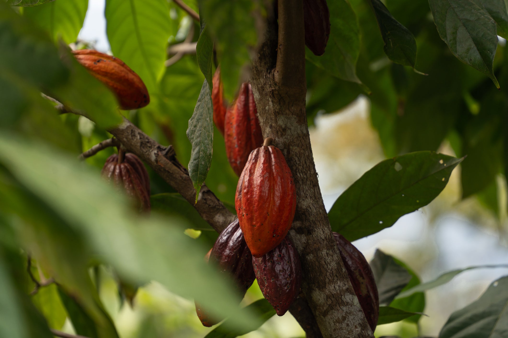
the ripe red pod seen at (x=265, y=199)_width: 8 cm.
length of the ripe red pod seen at (x=265, y=199): 16 cm.
the dark purple cacao pod seen at (x=359, y=279) long side: 15 cm.
camera range to the ripe red pod seen at (x=265, y=199): 85 cm.
